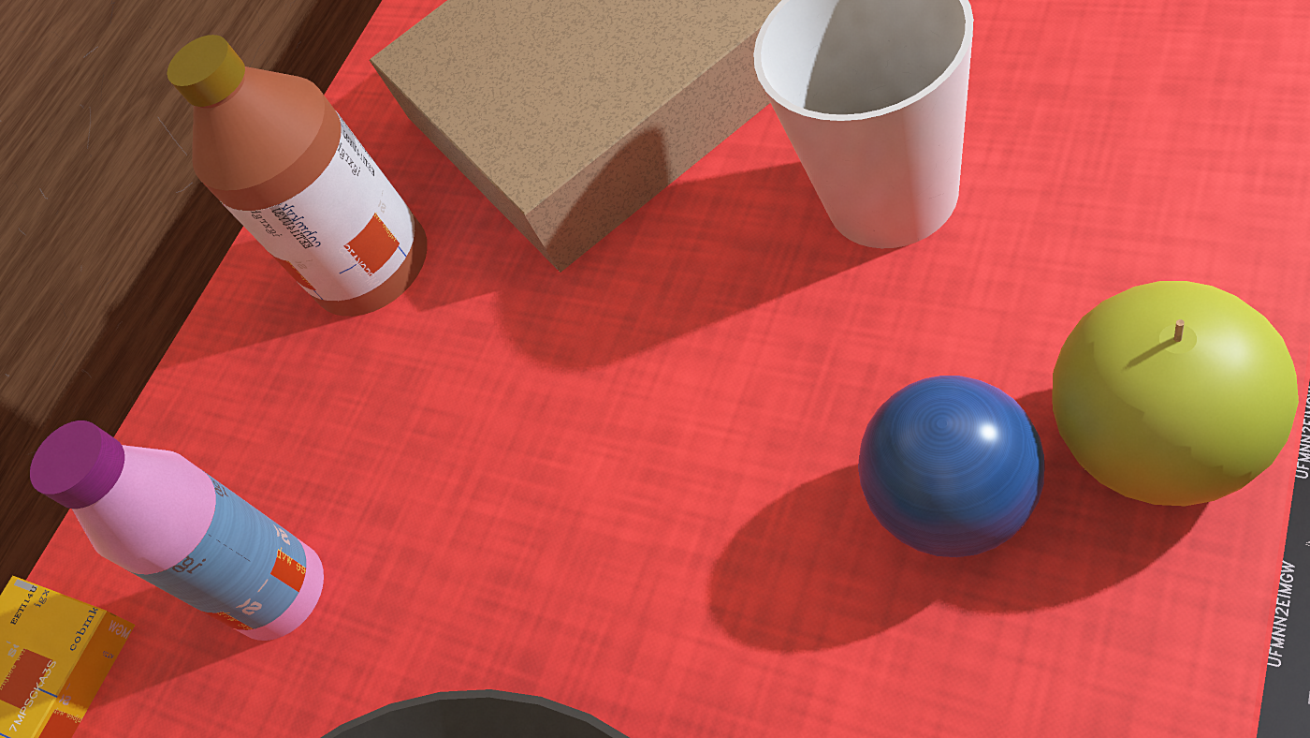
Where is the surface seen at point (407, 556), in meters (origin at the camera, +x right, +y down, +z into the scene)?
(-0.112, 0.085, 0.529)

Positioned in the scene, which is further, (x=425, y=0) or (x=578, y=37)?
(x=425, y=0)

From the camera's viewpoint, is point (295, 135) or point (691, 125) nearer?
point (295, 135)

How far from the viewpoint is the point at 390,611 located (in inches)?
20.37

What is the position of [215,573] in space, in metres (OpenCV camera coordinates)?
(-0.179, 0.083, 0.475)

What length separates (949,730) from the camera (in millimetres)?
423

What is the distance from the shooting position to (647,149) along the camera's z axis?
0.572m

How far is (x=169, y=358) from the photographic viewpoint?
25.21 inches

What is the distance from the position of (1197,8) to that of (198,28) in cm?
71.1

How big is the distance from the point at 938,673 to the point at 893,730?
0.027 meters

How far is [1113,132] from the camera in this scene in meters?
0.534

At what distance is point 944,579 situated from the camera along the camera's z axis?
0.452 metres

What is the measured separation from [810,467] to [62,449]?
0.291m

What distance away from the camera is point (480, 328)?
586mm

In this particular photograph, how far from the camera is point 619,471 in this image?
0.519 meters

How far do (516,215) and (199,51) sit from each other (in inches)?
6.28

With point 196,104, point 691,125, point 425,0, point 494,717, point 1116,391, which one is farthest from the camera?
point 425,0
